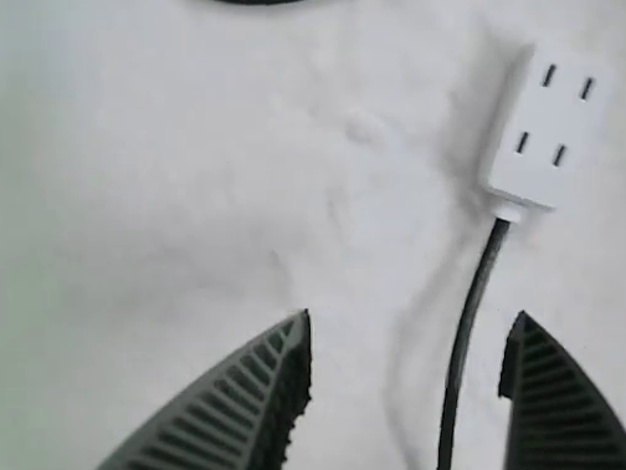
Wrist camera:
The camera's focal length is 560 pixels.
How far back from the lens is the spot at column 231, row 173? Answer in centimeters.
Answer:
Approximately 21.8 cm.
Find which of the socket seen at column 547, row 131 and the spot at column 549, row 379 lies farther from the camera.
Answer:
My answer is the socket seen at column 547, row 131.
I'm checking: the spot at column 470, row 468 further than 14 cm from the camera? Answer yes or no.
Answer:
yes
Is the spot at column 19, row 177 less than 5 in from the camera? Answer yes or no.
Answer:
no
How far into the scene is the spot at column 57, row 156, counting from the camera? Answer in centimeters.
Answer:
23.0 cm or so.
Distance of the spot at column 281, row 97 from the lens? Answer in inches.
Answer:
It's 8.3 in away.
